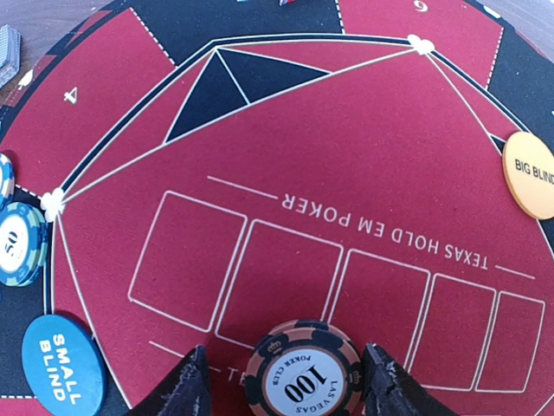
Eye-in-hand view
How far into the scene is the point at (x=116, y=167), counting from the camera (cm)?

11.4 centimetres

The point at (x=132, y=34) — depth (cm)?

13.6 centimetres

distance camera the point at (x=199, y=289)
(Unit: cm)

10.1 centimetres

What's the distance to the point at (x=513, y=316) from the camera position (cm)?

9.8 centimetres

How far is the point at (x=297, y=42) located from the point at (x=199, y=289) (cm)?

12.3 centimetres

